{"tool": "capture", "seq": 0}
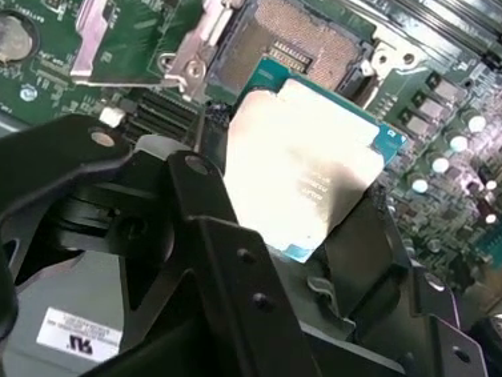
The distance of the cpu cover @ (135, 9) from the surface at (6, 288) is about 191mm.
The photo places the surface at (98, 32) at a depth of 185mm.
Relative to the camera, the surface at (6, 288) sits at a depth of 63mm.
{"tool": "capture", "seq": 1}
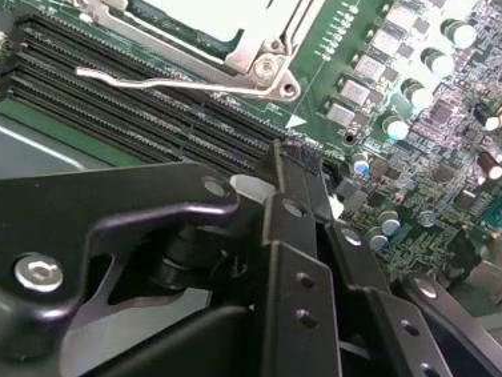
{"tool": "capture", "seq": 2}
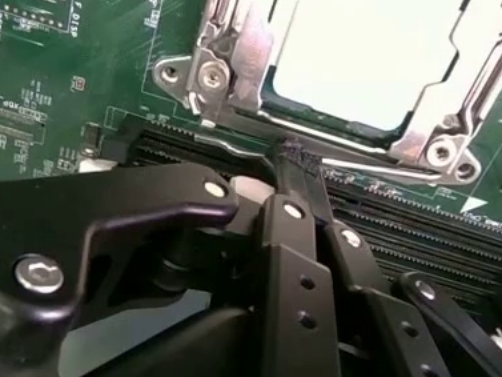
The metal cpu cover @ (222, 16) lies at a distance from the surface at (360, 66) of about 38mm.
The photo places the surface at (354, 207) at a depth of 167mm.
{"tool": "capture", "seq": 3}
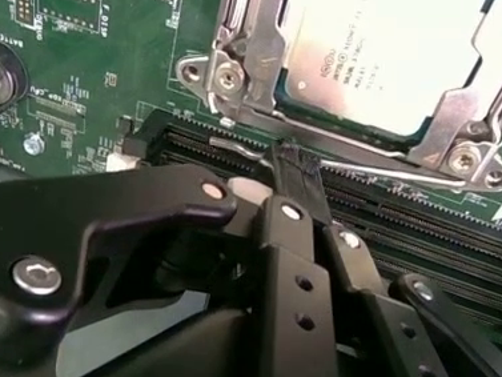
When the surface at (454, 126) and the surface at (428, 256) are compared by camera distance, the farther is the surface at (428, 256).
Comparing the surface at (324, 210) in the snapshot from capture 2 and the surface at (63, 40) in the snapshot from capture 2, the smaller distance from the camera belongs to the surface at (324, 210) in the snapshot from capture 2.
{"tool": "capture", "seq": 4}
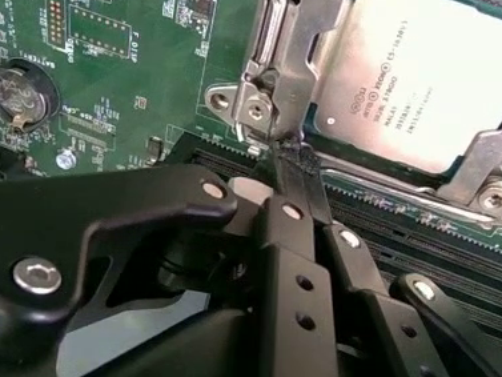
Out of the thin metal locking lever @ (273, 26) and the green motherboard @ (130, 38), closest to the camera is the thin metal locking lever.
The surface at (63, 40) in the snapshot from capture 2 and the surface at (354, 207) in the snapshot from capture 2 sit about 100mm from each other.
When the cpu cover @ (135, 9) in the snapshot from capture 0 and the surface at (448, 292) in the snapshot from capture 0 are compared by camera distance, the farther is the cpu cover @ (135, 9) in the snapshot from capture 0.
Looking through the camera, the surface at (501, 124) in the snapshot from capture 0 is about 257mm away.
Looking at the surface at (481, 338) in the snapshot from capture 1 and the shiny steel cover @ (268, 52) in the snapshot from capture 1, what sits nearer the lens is the surface at (481, 338) in the snapshot from capture 1.
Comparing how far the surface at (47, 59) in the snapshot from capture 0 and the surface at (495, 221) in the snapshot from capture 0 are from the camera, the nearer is the surface at (47, 59) in the snapshot from capture 0.
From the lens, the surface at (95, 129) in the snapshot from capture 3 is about 179mm away.
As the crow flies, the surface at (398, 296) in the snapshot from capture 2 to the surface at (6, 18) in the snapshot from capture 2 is 128mm.
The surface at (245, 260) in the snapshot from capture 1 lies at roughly 108mm from the camera.
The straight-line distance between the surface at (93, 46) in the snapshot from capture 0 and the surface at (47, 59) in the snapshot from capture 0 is 67mm.
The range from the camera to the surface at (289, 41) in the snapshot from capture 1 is 194mm.
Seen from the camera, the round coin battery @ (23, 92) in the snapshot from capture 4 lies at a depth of 171mm.
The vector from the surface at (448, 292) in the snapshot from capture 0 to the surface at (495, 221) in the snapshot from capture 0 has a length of 189mm.
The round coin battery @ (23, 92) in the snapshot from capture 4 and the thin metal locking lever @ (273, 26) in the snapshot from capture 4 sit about 89mm from each other.
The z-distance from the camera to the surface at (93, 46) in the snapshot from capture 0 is 188mm.
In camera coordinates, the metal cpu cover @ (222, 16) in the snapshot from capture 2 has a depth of 138mm.
